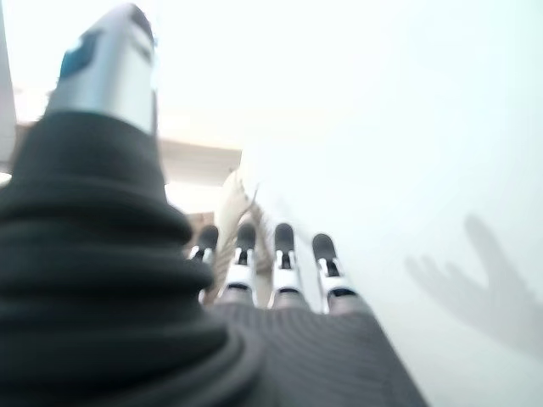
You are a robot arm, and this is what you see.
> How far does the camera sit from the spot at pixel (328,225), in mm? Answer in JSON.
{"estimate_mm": 590}
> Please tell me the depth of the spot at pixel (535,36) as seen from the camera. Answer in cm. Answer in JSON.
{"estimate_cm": 24.2}
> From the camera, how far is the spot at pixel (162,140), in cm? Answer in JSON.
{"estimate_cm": 264.7}
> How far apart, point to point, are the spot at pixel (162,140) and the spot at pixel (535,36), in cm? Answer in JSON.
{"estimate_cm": 268.8}
